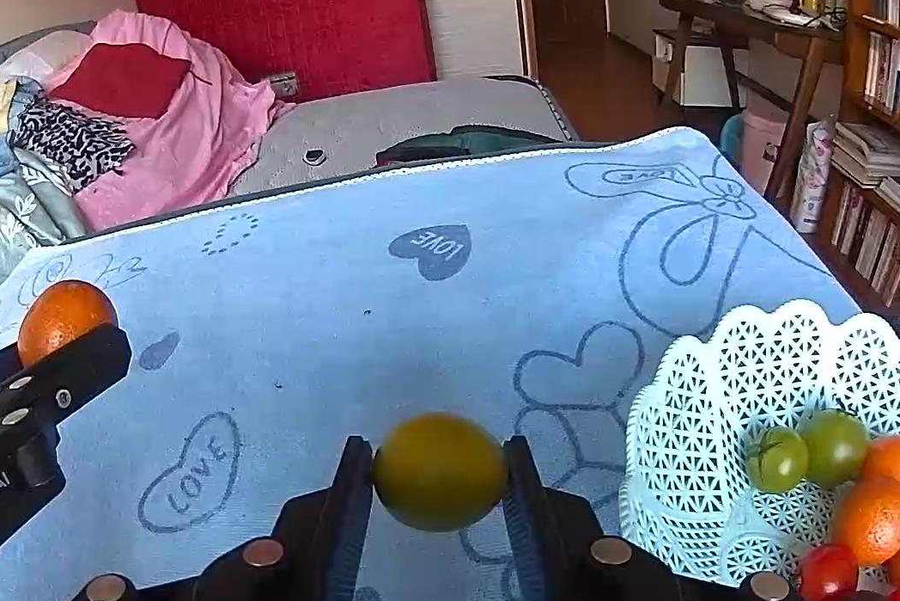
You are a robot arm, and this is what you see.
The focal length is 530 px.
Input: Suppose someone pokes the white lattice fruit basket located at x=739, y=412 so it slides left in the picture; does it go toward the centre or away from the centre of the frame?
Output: toward the centre
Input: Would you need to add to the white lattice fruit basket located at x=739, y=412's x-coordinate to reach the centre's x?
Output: no
